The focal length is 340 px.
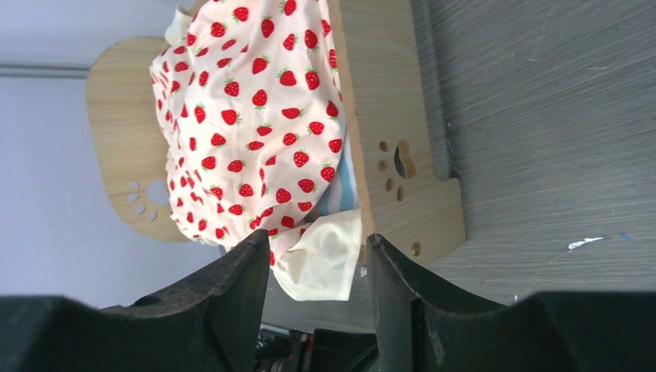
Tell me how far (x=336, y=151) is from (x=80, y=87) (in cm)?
81.2

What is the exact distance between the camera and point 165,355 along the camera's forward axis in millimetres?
57

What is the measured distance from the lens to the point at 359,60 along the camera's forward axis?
0.26 metres

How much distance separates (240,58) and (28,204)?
0.72 metres

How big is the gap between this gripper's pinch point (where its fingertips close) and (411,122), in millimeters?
194

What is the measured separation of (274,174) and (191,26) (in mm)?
180

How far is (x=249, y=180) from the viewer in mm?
377

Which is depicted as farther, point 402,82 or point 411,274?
point 402,82

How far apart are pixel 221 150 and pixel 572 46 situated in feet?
1.08

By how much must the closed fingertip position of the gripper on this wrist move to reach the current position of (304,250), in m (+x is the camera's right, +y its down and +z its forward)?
(-0.016, 0.042, 0.184)

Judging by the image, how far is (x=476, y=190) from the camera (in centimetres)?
35.4

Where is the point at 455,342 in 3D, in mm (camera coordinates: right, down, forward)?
(22, 25, 55)

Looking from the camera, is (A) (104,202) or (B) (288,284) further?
(A) (104,202)

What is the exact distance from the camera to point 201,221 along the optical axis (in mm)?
490

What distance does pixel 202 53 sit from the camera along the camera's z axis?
35.4 centimetres

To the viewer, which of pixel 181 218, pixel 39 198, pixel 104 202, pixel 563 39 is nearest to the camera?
pixel 563 39

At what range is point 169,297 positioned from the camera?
0.07 metres

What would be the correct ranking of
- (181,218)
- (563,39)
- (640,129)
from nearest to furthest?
(640,129), (563,39), (181,218)

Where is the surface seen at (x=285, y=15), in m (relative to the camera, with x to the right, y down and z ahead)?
(-0.038, -0.171, 0.325)

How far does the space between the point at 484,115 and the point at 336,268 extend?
0.21 metres

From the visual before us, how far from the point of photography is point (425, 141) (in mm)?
320

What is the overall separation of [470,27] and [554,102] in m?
0.11

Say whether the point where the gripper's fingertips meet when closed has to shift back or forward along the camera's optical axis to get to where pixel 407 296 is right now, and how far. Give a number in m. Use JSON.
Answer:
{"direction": "back", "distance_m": 0.071}

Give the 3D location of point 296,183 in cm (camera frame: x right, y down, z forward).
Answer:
(-2.8, -0.7, 34.6)

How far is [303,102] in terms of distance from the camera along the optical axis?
0.32m

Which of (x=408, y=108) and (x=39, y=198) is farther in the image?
(x=39, y=198)

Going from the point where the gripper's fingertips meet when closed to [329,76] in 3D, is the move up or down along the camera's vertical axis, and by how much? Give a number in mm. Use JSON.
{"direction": "up", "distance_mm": 127}
